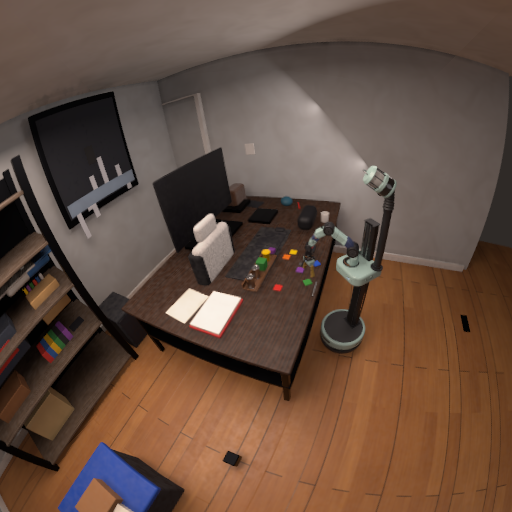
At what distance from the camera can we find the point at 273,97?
2318mm

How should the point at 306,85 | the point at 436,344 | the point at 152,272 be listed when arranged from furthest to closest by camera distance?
the point at 152,272, the point at 306,85, the point at 436,344

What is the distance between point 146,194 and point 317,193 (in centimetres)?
233.7

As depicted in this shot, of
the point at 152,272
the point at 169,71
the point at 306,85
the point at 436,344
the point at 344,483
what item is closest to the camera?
the point at 344,483

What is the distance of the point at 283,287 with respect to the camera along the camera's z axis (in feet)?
5.840

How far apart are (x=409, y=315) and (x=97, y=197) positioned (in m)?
3.693

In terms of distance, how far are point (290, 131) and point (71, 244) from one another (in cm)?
284.2

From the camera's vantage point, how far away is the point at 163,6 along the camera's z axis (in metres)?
0.651

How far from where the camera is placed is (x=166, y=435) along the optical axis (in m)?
1.512

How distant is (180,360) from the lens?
2147mm

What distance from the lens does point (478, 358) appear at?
4.899 ft

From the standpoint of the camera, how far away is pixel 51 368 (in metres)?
1.335

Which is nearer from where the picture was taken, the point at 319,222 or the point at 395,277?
the point at 319,222

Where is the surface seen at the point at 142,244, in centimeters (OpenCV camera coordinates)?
(-162.0, -16.4, 311.3)

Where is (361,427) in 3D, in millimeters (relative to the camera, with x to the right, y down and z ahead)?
(835, 1358, 1399)

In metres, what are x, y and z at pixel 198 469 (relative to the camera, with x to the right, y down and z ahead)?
(-0.447, 1.661, 1.272)

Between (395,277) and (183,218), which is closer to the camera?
(183,218)

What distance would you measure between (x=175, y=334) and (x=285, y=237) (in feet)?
4.483

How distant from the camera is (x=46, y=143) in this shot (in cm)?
146.1

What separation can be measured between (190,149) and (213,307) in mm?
2570

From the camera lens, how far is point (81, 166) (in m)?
1.913

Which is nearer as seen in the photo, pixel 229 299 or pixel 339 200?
pixel 229 299

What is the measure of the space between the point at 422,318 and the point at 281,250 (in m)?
1.751
